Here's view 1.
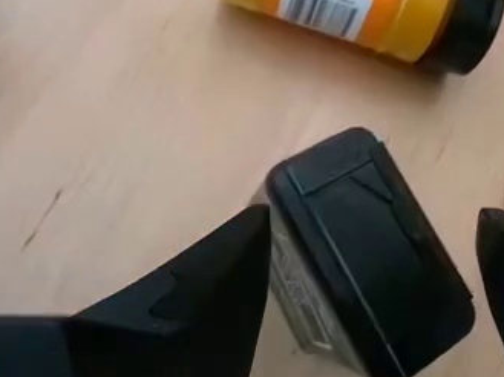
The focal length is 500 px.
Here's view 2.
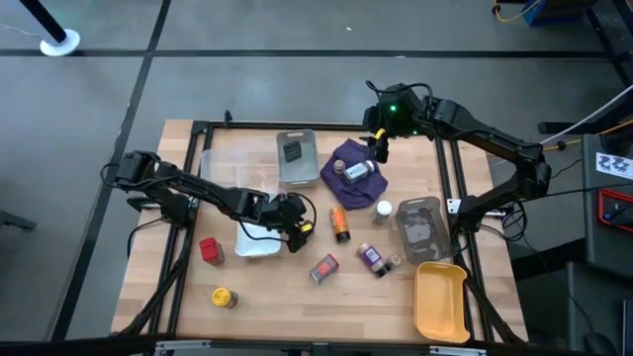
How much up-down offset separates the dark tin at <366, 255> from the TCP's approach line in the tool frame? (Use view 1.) Down by 10 mm
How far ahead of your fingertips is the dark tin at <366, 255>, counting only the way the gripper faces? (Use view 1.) 6 mm
